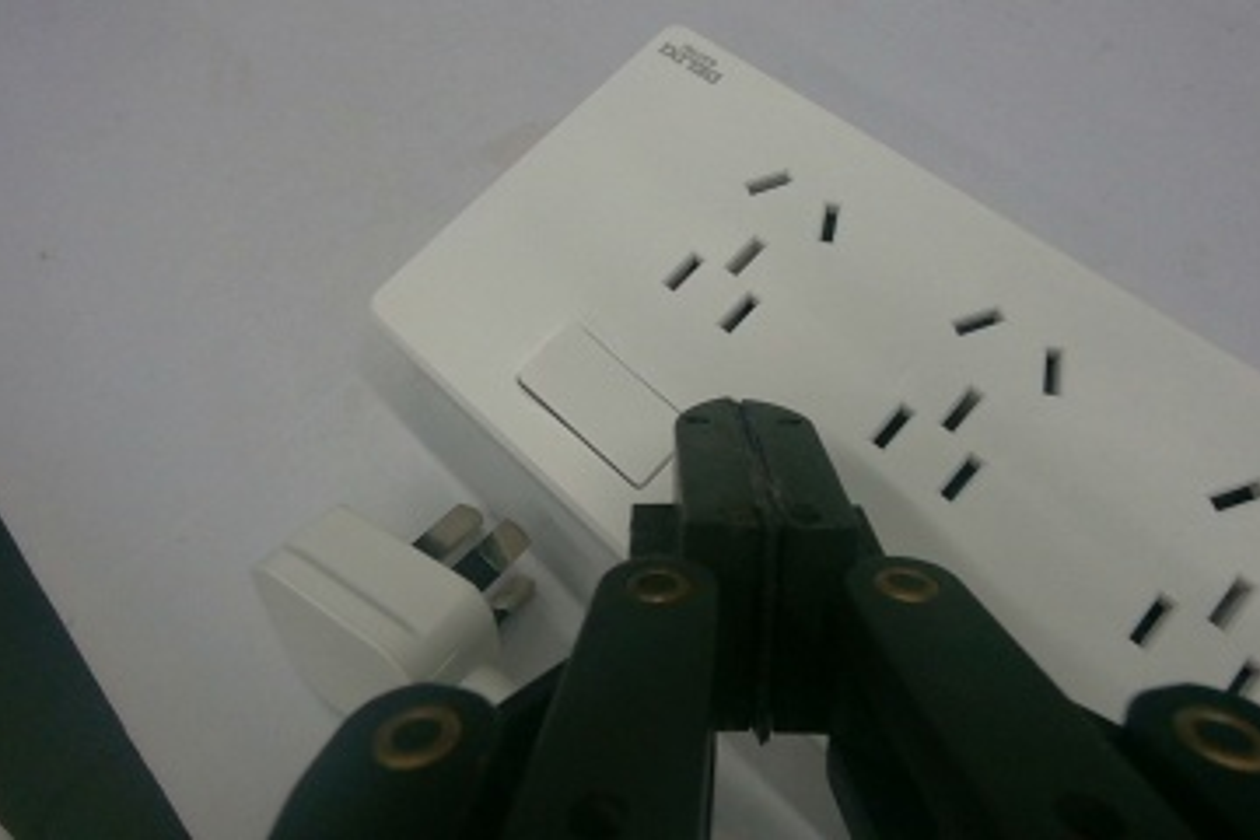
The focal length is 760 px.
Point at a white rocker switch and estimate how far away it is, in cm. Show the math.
Position in the image: (607, 400)
Endpoints: (578, 436), (634, 373)
Span in the image = √((634 − 578)² + (436 − 373)²) = 84 px
Physical span ≈ 1.4 cm
Distance from the camera = focal length × physical span / span in the image = 760 × 1.4 / 84 = 12.7 cm
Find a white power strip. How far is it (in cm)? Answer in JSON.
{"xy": [1016, 369], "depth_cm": 11.9}
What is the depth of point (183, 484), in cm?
15.7
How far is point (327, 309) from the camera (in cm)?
16.8
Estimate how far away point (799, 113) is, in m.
0.14
